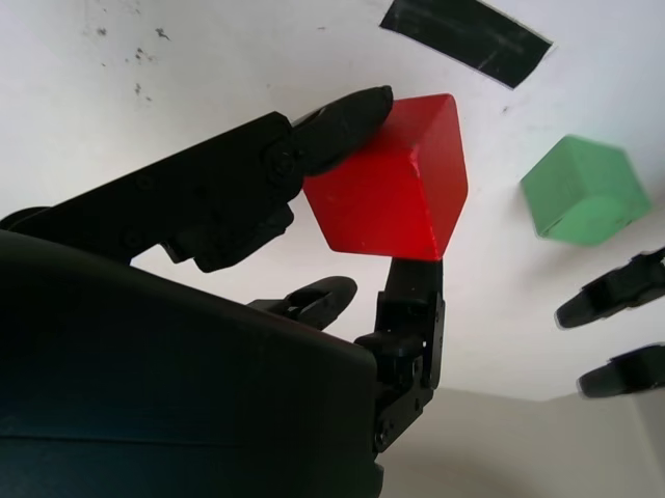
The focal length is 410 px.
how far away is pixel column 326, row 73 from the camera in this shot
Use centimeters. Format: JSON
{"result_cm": 22.0}
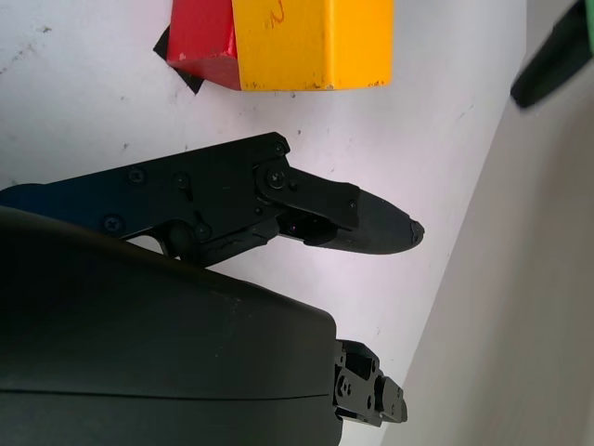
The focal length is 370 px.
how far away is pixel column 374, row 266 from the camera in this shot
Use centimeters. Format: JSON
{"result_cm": 41.8}
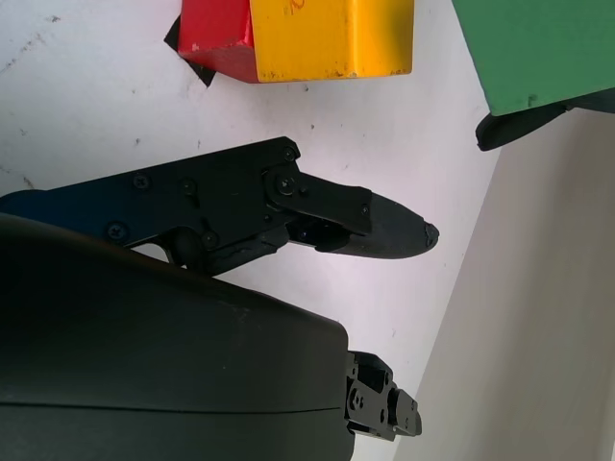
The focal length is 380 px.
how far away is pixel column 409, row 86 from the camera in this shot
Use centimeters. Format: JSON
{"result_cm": 36.8}
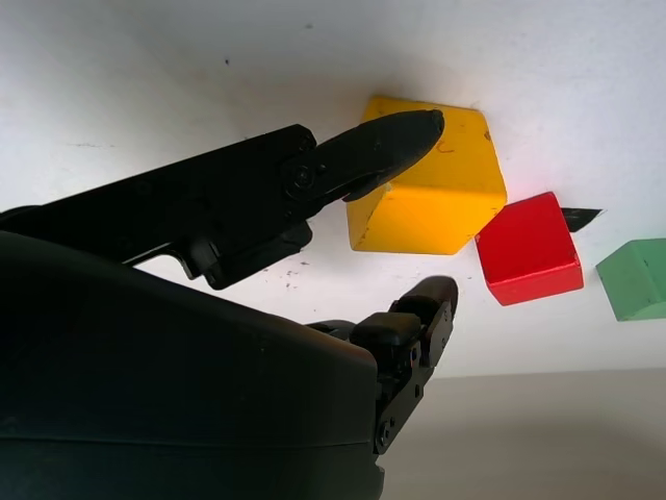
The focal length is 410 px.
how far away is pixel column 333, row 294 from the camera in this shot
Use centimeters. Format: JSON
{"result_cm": 35.1}
